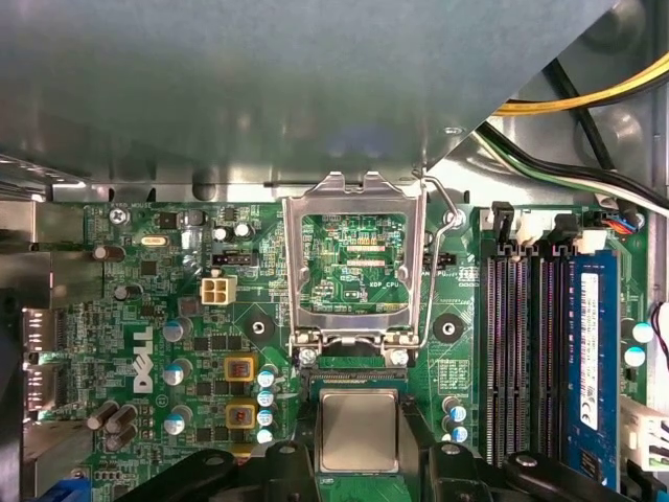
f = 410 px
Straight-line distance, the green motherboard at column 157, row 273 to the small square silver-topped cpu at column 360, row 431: 0.10 m.
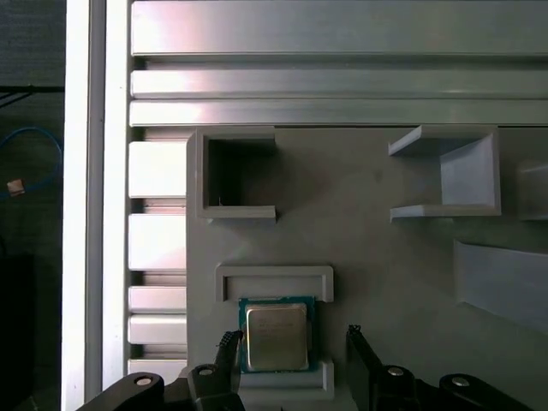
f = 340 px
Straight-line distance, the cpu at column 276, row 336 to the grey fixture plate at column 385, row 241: 0.07 m.
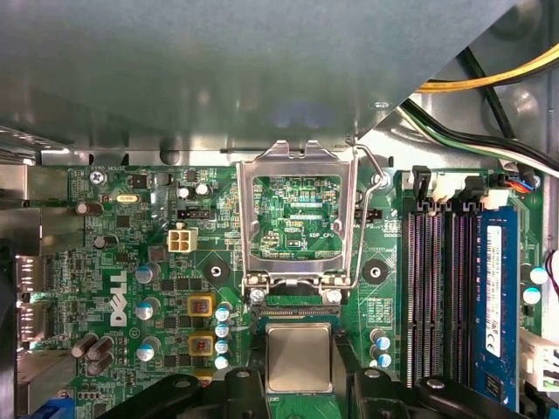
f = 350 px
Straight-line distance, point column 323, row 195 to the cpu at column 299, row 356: 0.07 m.
